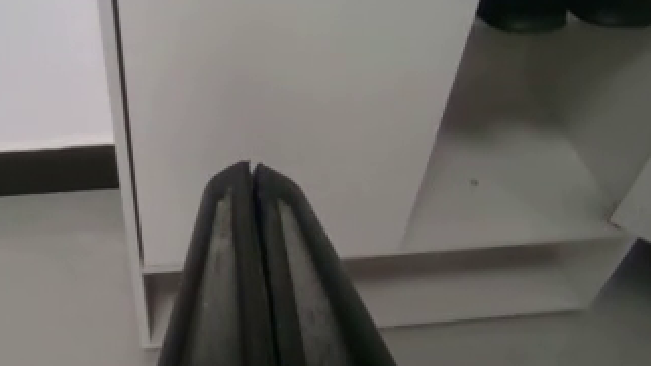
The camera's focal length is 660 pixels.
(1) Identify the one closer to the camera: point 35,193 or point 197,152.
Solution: point 197,152
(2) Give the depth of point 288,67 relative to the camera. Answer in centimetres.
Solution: 51.4
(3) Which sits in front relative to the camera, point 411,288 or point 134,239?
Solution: point 134,239
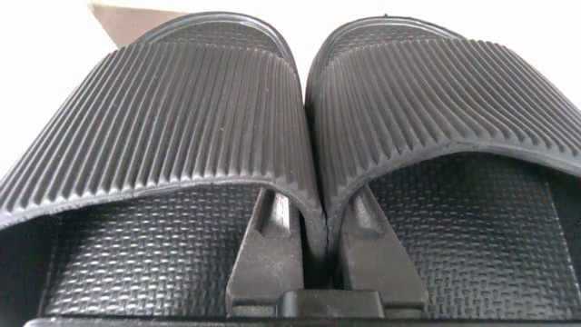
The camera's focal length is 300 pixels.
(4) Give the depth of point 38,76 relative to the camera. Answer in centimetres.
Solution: 24.3
